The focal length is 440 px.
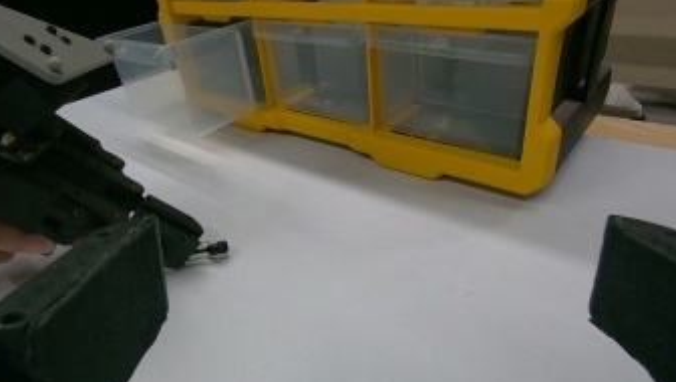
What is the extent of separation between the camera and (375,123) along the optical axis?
34.4 cm

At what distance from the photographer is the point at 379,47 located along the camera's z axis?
0.30m

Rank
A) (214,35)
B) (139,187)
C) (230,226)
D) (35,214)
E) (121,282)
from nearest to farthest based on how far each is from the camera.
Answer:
1. (121,282)
2. (35,214)
3. (139,187)
4. (230,226)
5. (214,35)

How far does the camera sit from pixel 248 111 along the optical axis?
411mm

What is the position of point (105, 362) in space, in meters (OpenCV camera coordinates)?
(-0.039, 0.029, 0.072)

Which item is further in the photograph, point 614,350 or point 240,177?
point 240,177

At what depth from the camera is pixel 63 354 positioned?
6.2cm

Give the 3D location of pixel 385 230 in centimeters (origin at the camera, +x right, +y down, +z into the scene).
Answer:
(3.0, 2.5, 27.8)

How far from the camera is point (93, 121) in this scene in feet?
1.73

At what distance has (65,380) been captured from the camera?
0.06 m

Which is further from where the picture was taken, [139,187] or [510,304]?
[139,187]

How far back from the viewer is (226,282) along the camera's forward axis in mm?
253

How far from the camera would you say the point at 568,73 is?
28.0 cm

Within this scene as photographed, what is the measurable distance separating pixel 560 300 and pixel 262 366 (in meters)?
0.15

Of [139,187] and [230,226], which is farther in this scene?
[230,226]

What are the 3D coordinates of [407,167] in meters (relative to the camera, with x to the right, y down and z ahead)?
(0.052, -0.017, 0.331)

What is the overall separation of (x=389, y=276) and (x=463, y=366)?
0.07 m

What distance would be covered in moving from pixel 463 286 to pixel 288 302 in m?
0.09

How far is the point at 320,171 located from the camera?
35.2 centimetres

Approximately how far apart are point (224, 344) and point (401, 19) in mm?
224

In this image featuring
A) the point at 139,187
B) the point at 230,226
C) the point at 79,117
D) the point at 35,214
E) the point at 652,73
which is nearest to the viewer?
the point at 35,214

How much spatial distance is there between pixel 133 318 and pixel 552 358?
17.4 cm
